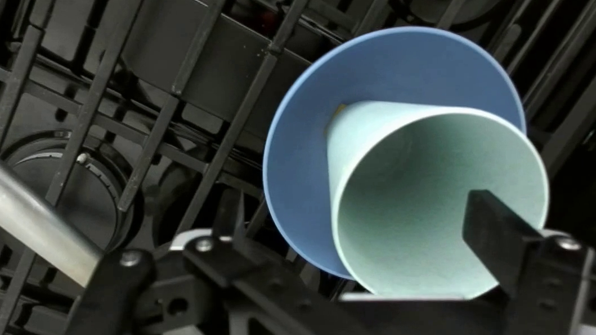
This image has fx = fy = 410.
**Question:** Looking at this photo, what's the depth of the surface at (456, 207)? Answer in m. Format: JSON
**Answer:** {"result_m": 0.234}

**Question:** Give the pixel coordinates of the cup. Format: JSON
**Answer:** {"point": [421, 188]}

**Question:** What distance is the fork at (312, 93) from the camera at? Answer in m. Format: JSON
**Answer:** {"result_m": null}

**Question:** Where in the image do you see the bowl, and how far from the camera (in m)? Format: JSON
**Answer:** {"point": [298, 165], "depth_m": 0.289}

**Question:** Is the surface at (487, 139) farther from the camera than the surface at (427, 155)? Format: JSON
**Answer:** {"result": false}

